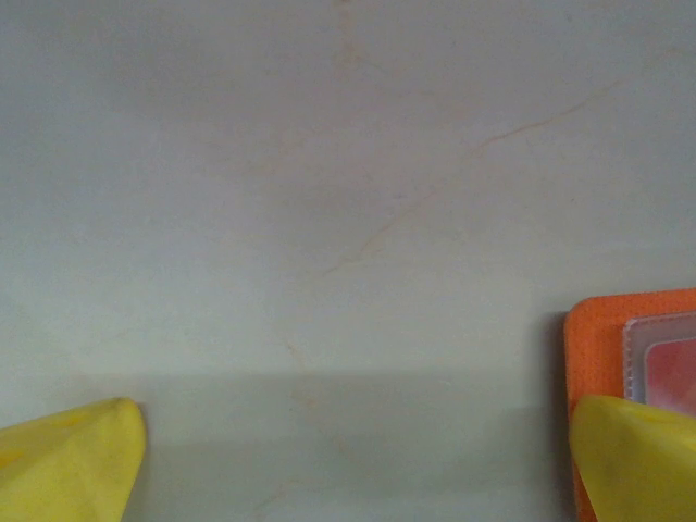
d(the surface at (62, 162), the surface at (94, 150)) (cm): 0.7
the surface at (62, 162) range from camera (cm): 9.1
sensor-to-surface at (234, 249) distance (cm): 9.5
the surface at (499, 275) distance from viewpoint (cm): 10.1
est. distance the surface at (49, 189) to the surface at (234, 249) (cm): 4.1
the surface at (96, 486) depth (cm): 7.9
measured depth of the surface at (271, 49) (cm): 9.3
